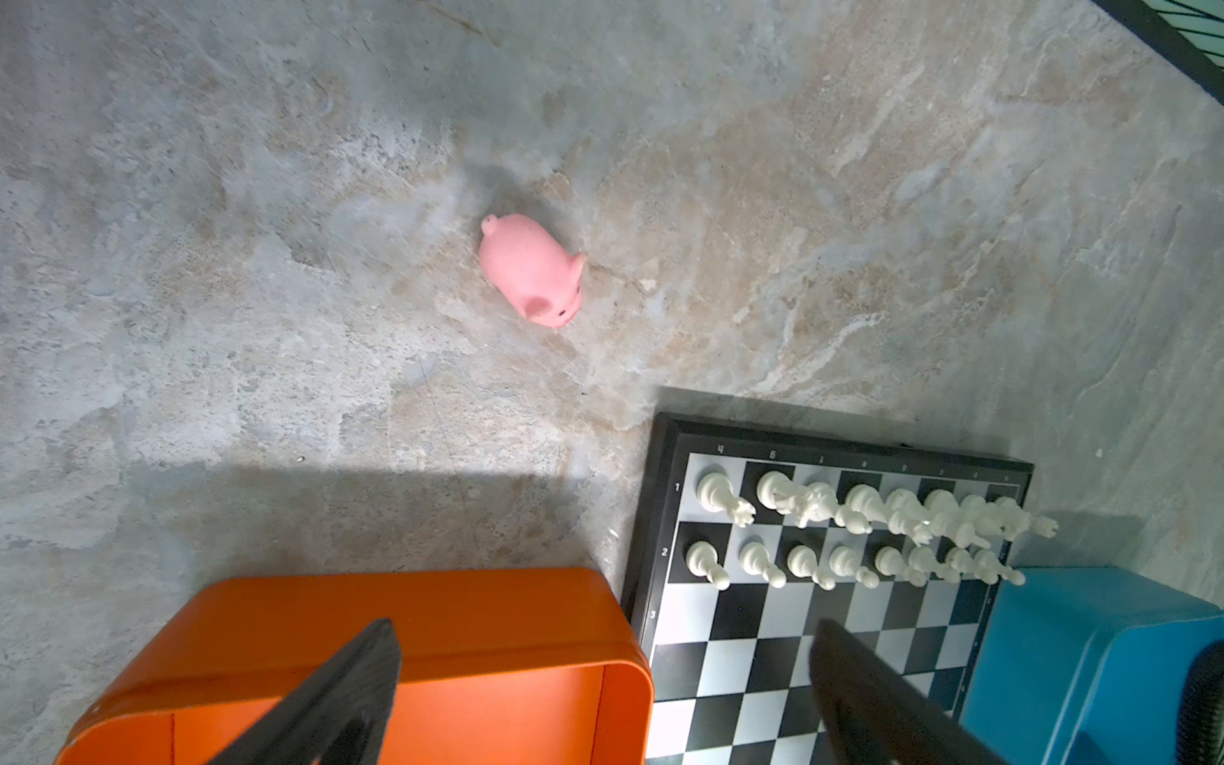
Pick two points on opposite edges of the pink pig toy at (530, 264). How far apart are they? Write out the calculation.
Physical size ~ 2.8 cm
Opposite edges: (507, 299), (550, 235)
Size in the image = sqrt((550 - 507)**2 + (299 - 235)**2) = 77 px
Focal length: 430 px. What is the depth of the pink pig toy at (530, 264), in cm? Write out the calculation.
Distance = focal length * physical size / size in the image = 430 * 2.8 / 77 = 15.6 cm
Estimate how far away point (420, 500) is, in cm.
19.1
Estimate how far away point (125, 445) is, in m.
0.157
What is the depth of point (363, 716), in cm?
8.0
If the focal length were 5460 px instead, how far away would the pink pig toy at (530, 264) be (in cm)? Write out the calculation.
Distance = focal length * physical size / size in the image = 5460 * 2.8 / 77 = 198.5 cm
